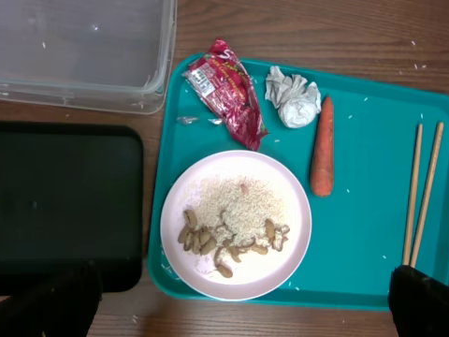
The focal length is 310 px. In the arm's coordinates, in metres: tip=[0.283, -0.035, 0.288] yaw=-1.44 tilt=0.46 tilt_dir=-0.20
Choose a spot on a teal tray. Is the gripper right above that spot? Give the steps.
Teal tray: at (341, 276)
Spot straight below the gripper: (208, 191)
Offset right in the picture ≈ 0.183 m
Offset up in the picture ≈ -0.118 m
Picture right, in the arm's axes = (cos(yaw), sin(yaw)) = (cos(-1.44), sin(-1.44)) = (0.130, -0.991)
Picture up, in the arm's axes = (-sin(yaw), cos(yaw)) = (0.991, 0.130)
Move = offset right · picture right + offset up · picture up = 0.183 · (0.130, -0.991) + (-0.118) · (0.991, 0.130) = (-0.093, -0.197) m
Goal = tip + move = (0.283, -0.035) + (-0.093, -0.197) = (0.190, -0.232) m
Distance to move = √((-0.093)² + (-0.197)²) = 0.218 m
Lined up (within 0.02 m)? 0.218 ≥ 0.02, so no
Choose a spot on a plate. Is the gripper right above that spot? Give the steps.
Plate: at (262, 271)
Spot straight below the gripper: (208, 191)
Offset right in the picture ≈ 0.070 m
Offset up in the picture ≈ -0.102 m
Picture right, in the arm's axes = (cos(yaw), sin(yaw)) = (cos(-1.44), sin(-1.44)) = (0.130, -0.991)
Picture up, in the arm's axes = (-sin(yaw), cos(yaw)) = (0.991, 0.130)
Move = offset right · picture right + offset up · picture up = 0.070 · (0.130, -0.991) + (-0.102) · (0.991, 0.130) = (-0.092, -0.083) m
Goal = tip + move = (0.283, -0.035) + (-0.092, -0.083) = (0.191, -0.118) m
Distance to move = √((-0.092)² + (-0.083)²) = 0.124 m
Lined up (within 0.02 m)? 0.124 ≥ 0.02, so no
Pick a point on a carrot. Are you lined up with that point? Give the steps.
Carrot: at (323, 160)
Spot straight below the gripper: (208, 191)
Offset right in the picture ≈ 0.143 m
Offset up in the picture ≈ 0.041 m
Picture right, in the arm's axes = (cos(yaw), sin(yaw)) = (cos(-1.44), sin(-1.44)) = (0.130, -0.991)
Picture up, in the arm's axes = (-sin(yaw), cos(yaw)) = (0.991, 0.130)
Move = offset right · picture right + offset up · picture up = 0.143 · (0.130, -0.991) + 0.041 · (0.991, 0.130) = (0.059, -0.136) m
Goal = tip + move = (0.283, -0.035) + (0.059, -0.136) = (0.342, -0.171) m
Distance to move = √(0.059² + (-0.136)²) = 0.148 m
Lined up (within 0.02 m)? 0.148 ≥ 0.02, so no
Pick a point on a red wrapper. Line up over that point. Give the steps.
Red wrapper: at (217, 75)
Spot straight below the gripper: (208, 191)
Offset right in the picture ≈ 0.010 m
Offset up in the picture ≈ 0.142 m
Picture right, in the arm's axes = (cos(yaw), sin(yaw)) = (cos(-1.44), sin(-1.44)) = (0.130, -0.991)
Picture up, in the arm's axes = (-sin(yaw), cos(yaw)) = (0.991, 0.130)
Move = offset right · picture right + offset up · picture up = 0.010 · (0.130, -0.991) + 0.142 · (0.991, 0.130) = (0.142, 0.009) m
Goal = tip + move = (0.283, -0.035) + (0.142, 0.009) = (0.425, -0.026) m
Distance to move = √(0.142² + 0.009²) = 0.142 m
Lined up to begin with (within 0.02 m)? 0.142 ≥ 0.02, so no
